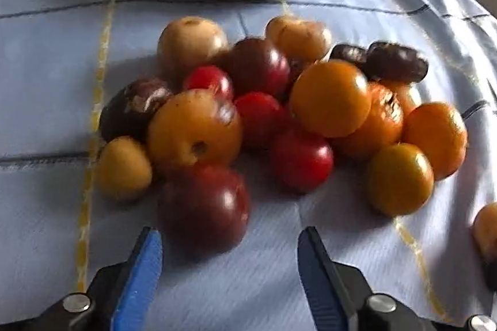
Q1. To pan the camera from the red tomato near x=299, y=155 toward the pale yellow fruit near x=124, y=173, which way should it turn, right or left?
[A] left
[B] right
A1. [A] left

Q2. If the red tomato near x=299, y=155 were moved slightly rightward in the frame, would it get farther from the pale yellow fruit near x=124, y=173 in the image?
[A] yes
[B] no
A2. [A] yes

